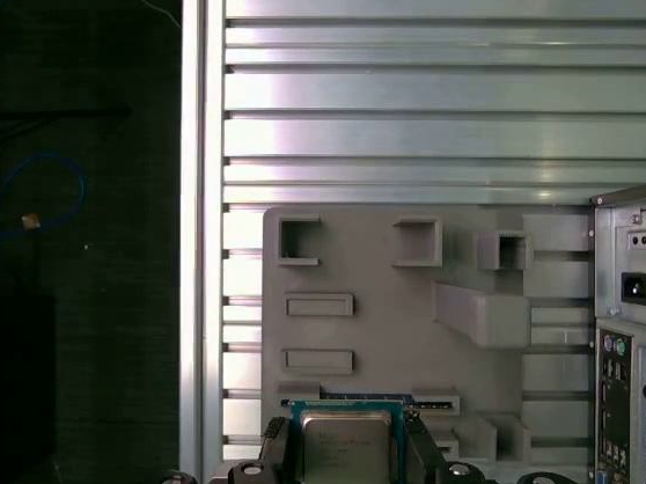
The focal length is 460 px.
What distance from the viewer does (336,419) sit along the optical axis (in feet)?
0.464

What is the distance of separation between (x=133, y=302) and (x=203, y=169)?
0.966 meters

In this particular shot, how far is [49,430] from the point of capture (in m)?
1.213

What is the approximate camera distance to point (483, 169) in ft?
1.286

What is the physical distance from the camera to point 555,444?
1.259ft

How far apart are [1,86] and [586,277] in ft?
4.909

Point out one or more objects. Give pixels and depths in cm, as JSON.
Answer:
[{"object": "cpu", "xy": [345, 469], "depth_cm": 14.1}, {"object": "grey-mauve block", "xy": [482, 316], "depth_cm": 24.4}]

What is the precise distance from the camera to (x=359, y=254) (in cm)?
38.3

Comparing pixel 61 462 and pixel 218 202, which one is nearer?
pixel 218 202

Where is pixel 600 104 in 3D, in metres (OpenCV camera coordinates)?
(0.237, -0.117, 0.393)

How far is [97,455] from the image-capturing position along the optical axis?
1.219 meters

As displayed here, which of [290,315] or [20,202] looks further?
[20,202]

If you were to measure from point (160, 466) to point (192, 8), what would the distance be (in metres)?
1.200

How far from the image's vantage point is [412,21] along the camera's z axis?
0.397m

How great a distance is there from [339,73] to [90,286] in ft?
3.611

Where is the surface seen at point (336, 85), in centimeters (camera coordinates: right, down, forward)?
(1.1, -13.4, 39.5)

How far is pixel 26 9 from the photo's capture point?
1278mm
